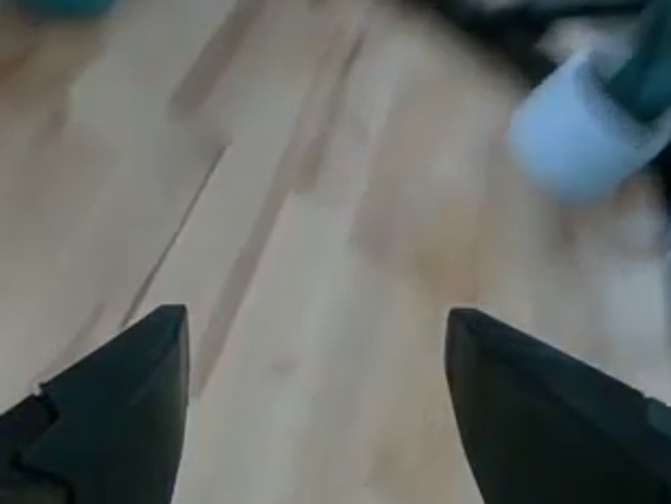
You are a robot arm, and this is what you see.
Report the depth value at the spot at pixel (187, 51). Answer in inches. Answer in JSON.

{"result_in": 16.9}

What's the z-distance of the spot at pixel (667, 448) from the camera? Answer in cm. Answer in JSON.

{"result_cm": 6.8}

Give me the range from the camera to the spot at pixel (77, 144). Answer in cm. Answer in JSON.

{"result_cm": 34.3}

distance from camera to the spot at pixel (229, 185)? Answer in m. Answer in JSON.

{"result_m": 0.390}

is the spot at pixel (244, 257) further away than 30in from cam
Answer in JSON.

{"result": false}

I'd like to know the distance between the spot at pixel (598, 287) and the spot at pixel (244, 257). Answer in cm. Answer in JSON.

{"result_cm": 30.7}

